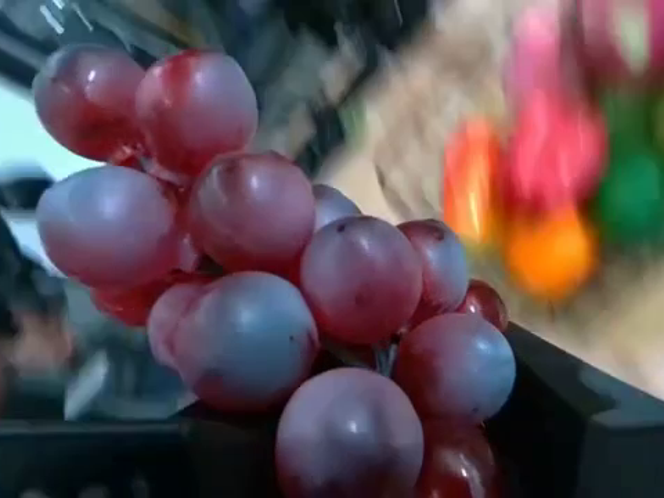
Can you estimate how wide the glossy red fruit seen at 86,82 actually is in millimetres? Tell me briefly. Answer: It's about 19 mm across.
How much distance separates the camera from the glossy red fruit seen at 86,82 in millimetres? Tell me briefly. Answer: Estimated at 82 mm.
